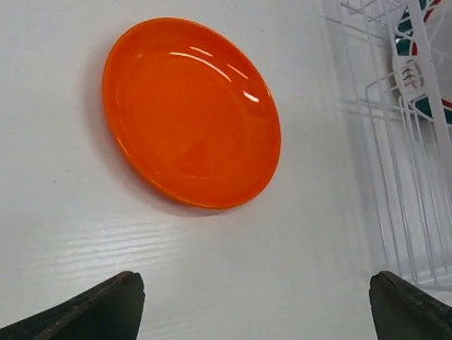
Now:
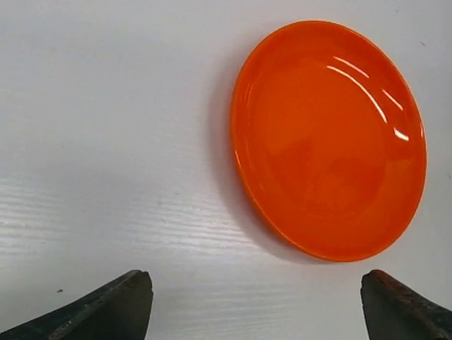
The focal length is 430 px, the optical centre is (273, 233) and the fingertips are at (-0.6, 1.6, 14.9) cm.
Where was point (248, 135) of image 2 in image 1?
[127, 129]
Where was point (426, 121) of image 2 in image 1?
[272, 86]
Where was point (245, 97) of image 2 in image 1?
[115, 95]
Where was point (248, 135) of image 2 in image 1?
[127, 129]
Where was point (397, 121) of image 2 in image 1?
[246, 87]
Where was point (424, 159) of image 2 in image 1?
[275, 114]
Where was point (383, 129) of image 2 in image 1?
[236, 95]
